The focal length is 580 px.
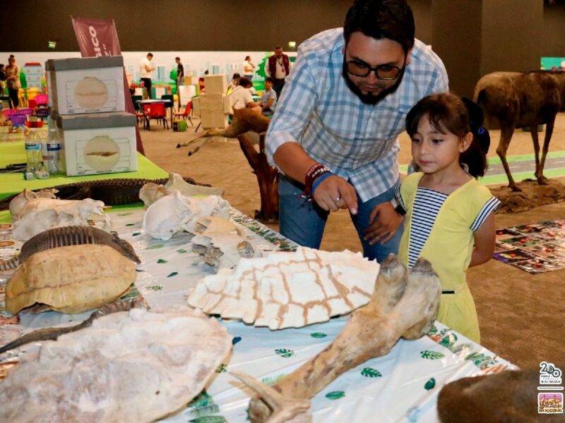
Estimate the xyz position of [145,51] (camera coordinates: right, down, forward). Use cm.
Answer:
(-398, -466, 1670)

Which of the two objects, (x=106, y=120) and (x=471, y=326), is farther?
(x=106, y=120)

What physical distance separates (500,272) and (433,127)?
2.29 meters

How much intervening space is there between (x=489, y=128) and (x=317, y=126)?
8.39 metres

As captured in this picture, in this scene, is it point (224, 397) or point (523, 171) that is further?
point (523, 171)

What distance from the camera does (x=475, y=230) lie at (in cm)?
167

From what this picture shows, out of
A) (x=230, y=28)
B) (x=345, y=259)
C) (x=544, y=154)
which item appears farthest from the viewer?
(x=230, y=28)

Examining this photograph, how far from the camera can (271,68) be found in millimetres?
11289

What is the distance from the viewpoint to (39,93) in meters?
10.9

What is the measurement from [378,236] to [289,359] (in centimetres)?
92

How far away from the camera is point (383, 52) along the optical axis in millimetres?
1569

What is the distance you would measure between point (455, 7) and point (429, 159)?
347 inches

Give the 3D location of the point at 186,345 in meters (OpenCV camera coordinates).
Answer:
(-0.16, 0.22, 0.94)

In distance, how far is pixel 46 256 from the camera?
52.4 inches

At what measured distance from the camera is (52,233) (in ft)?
5.13

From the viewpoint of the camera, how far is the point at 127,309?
1195 mm

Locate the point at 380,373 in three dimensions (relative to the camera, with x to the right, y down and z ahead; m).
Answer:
(0.18, 0.30, 1.06)

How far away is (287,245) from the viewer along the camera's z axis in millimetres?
1810

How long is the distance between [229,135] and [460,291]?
368cm

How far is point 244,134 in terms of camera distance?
4945mm

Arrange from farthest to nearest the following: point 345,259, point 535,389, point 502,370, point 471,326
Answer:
point 471,326, point 345,259, point 502,370, point 535,389

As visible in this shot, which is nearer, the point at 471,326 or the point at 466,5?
the point at 471,326

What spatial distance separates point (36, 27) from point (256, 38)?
6.22 m
